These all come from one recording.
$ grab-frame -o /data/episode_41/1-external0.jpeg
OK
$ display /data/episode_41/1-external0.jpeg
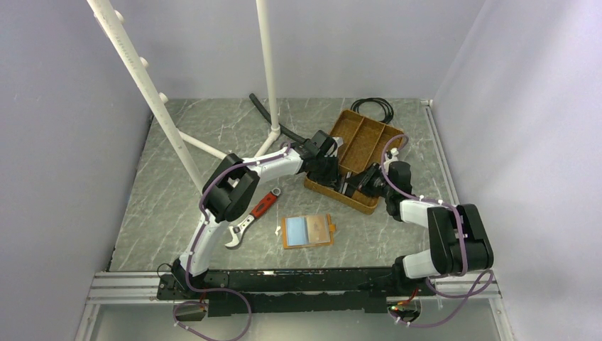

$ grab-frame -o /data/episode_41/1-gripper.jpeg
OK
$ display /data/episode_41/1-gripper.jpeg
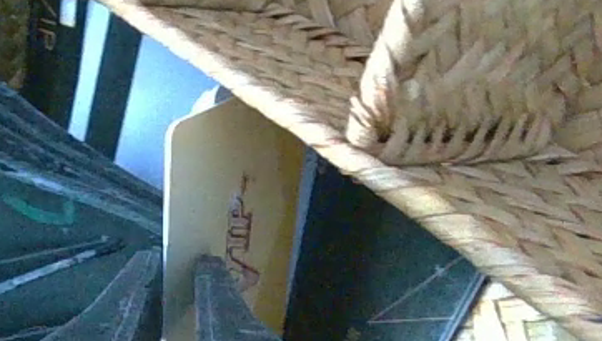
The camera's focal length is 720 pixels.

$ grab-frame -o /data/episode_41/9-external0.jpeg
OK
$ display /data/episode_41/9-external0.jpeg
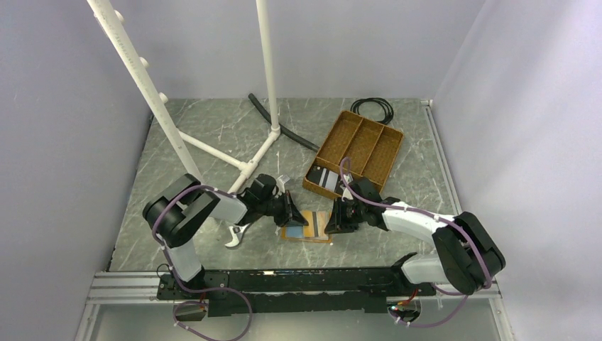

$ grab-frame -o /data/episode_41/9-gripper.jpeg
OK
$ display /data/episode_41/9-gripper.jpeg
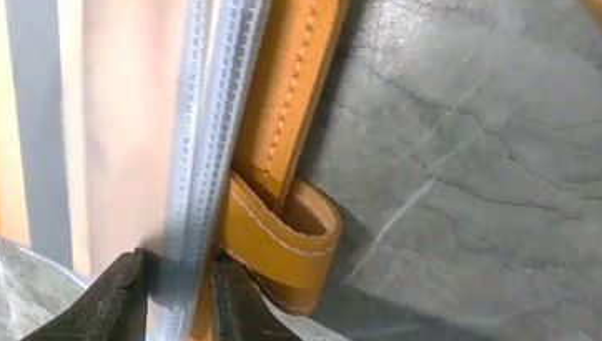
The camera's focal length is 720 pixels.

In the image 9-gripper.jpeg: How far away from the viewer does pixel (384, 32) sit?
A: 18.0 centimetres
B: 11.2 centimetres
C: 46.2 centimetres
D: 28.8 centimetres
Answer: B
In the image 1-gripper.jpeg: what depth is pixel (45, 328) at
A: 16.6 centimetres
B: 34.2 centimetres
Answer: A
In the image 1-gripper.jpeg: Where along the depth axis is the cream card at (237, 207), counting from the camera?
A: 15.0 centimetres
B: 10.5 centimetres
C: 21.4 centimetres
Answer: A
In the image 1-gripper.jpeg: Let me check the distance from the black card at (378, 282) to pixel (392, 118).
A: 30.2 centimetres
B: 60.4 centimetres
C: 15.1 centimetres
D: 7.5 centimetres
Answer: D
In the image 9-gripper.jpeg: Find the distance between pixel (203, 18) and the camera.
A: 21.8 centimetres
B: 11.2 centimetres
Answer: B
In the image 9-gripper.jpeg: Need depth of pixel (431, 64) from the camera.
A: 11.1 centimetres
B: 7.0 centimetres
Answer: A
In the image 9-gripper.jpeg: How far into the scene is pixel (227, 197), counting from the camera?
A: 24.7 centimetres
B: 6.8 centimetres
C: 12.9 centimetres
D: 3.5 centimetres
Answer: C
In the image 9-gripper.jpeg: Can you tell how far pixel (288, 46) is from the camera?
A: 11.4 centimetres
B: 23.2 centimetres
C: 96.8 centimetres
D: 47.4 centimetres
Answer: A
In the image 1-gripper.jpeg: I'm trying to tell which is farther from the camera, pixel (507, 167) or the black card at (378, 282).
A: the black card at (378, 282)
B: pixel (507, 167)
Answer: A
